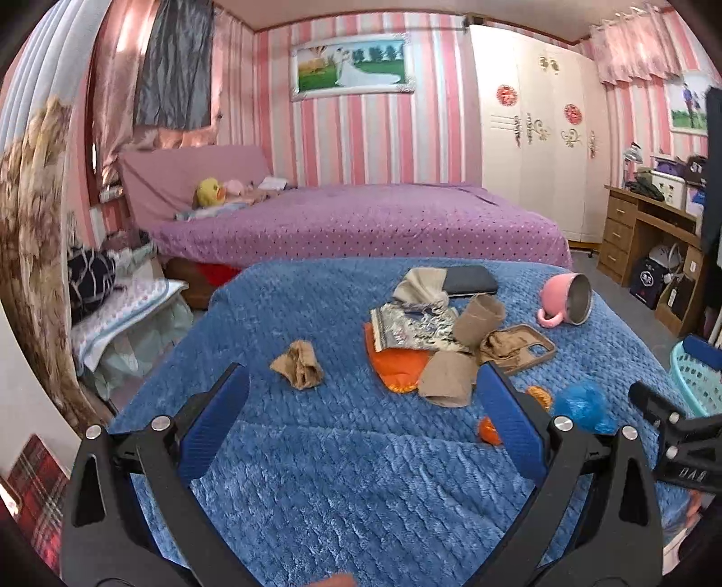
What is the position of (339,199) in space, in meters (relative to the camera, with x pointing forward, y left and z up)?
(1.641, 0.134, 0.532)

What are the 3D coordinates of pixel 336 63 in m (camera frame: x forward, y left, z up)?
(2.278, 0.261, 2.400)

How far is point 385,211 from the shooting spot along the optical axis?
121.5cm

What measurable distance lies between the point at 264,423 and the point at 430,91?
3.14m

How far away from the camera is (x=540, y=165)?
1984 mm

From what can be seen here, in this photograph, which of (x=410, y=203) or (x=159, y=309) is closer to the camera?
(x=159, y=309)

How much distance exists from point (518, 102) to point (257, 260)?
8.096 feet

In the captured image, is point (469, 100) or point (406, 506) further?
point (469, 100)

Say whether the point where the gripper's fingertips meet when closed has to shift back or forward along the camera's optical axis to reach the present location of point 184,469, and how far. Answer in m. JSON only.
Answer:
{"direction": "back", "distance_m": 0.077}

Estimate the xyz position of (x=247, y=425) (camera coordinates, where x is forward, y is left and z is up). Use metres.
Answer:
(0.219, 0.105, -0.127)

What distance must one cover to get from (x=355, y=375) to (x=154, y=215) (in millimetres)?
1672

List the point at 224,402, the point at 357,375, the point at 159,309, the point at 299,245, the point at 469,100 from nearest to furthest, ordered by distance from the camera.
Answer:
the point at 224,402, the point at 357,375, the point at 159,309, the point at 299,245, the point at 469,100

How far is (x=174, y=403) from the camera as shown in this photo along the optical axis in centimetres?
23.6

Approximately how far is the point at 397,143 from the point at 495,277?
263.0 centimetres

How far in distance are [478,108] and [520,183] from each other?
0.77m

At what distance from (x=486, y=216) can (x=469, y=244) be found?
0.572 feet

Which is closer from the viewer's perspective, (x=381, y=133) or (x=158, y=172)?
(x=158, y=172)

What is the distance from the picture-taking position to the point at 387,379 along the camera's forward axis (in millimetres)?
278

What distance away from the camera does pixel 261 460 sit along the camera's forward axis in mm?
193

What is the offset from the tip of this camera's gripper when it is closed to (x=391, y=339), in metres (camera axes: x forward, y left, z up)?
(0.178, -0.034, -0.023)

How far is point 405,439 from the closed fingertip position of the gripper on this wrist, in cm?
12.7

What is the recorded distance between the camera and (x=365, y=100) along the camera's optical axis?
2.47m

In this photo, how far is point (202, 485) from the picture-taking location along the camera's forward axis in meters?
0.16

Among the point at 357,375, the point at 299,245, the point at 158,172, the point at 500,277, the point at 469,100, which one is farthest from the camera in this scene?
the point at 469,100

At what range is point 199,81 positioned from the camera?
4.552ft

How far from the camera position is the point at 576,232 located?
2165 millimetres

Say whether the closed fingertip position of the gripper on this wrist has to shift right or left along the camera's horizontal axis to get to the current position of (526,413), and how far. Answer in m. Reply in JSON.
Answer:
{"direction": "right", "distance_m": 0.052}
